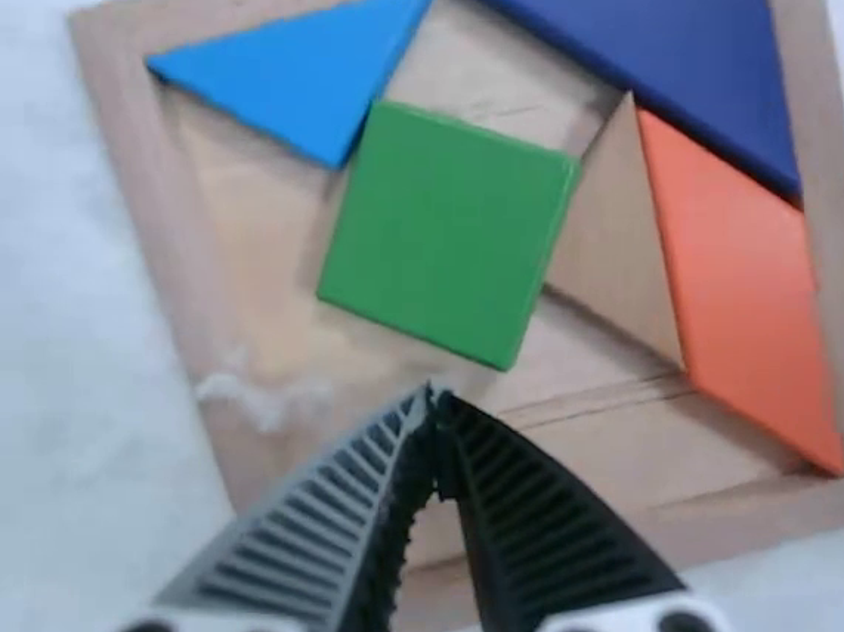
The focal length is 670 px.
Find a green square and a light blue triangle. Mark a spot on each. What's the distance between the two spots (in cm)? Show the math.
Green square: at (445, 234), depth ≈ 11.3 cm
Light blue triangle: at (303, 70), depth ≈ 10.8 cm
Gap across the image ≈ 3.5 cm
Depth gap = 11.3 - 10.8 = 0.5 cm
Distance = √(gap across the image² + depth gap²) = √(3.5² + 0.5²) = 3.5 cm
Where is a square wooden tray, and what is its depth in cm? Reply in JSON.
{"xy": [155, 234], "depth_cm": 11.5}
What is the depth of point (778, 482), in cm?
12.6
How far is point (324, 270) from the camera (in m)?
0.115
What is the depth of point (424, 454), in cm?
11.6
